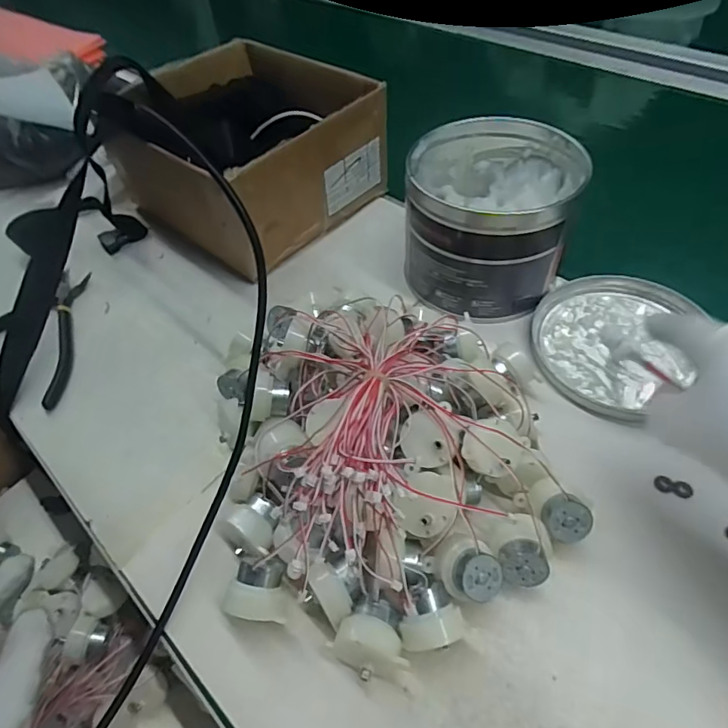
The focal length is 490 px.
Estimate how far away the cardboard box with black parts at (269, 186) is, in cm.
48.4
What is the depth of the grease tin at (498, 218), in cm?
39.5
